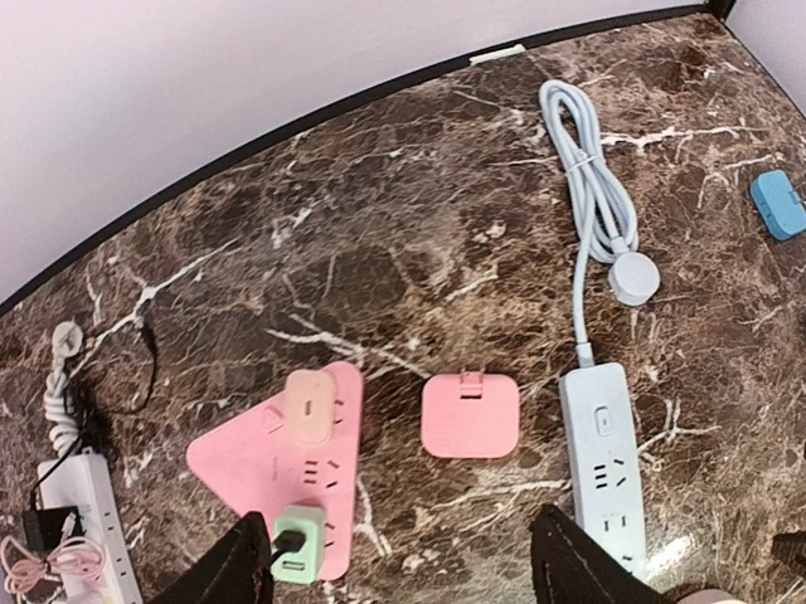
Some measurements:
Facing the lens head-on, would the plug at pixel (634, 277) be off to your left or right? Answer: left
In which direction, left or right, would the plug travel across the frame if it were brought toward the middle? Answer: left
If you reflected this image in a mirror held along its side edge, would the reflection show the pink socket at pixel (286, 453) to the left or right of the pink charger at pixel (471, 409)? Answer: right
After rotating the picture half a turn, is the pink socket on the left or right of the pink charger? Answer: right
